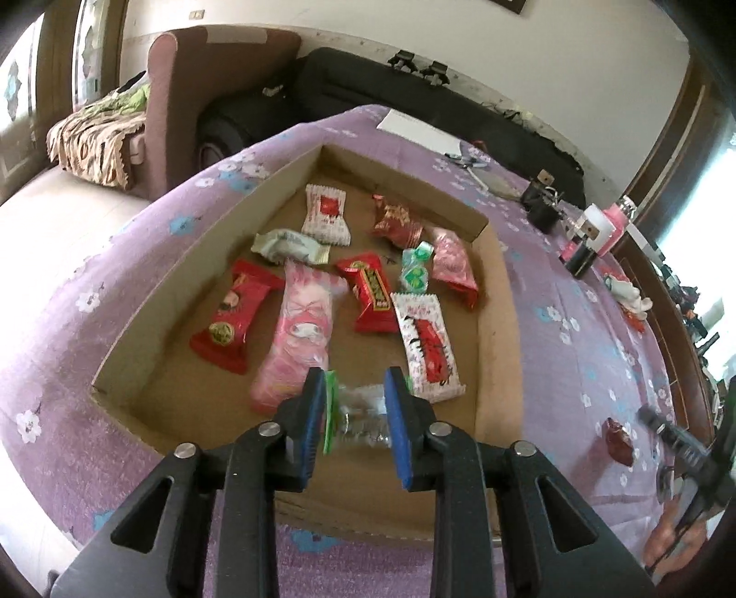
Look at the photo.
Q: Determine whether the spot at 492,450 is positioned farther from the camera than the spot at 228,140.
A: No.
Q: Determine whether the spot at 273,265 is positioned farther from the camera than the spot at 436,256.
A: No.
Q: Determine whether the spot at 380,466 is positioned farther from the camera than the spot at 460,481.
A: Yes.
Q: If you stretched a string from the spot at 460,481 straight to the spot at 228,140, how long would it be?
A: ~132.5 cm.
Q: From this vantage point, how far off is the spot at 585,194?
A: ~125.1 cm.
Q: Judging from the image, how far is the spot at 436,256 from the spot at 273,265?
A: ~13.4 cm.
